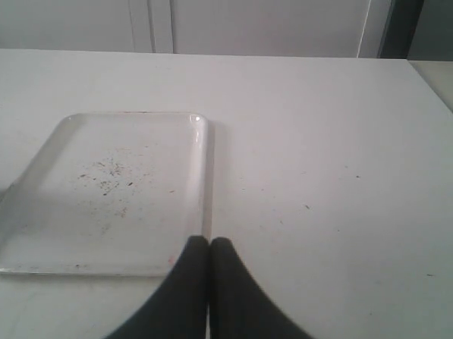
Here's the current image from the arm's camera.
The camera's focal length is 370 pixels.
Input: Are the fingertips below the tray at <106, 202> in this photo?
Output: Yes.
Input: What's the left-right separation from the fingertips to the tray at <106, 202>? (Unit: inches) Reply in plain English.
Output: I need to move sideways to line up with the tray at <106, 202>, and the move is 3.9 inches left.
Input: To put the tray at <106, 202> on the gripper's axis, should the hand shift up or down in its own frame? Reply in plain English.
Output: To aim directly at the tray at <106, 202>, the end effector must shift, in its own frame, down.
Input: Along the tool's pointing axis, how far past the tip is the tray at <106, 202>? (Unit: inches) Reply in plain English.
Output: The tray at <106, 202> lies ahead of the gripper tips, along the gripper axis, by 9.3 inches.
